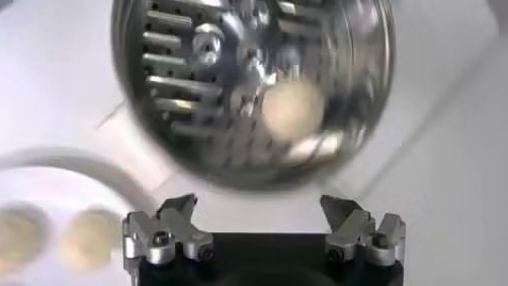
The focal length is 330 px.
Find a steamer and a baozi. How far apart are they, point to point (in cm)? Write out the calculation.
Steamer: at (180, 57), depth ~ 38.4 cm
Baozi: at (292, 108), depth ~ 40.5 cm
Difference in the image plane ~ 14.5 cm
Depth difference = 40.5 - 38.4 = 2.1 cm
Total distance = sqrt(difference in the image plane**2 + depth difference**2) = sqrt(14.5**2 + 2.1**2) = 14.7 cm
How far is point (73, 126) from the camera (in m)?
0.479
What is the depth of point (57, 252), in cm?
47.2
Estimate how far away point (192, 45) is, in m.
0.387
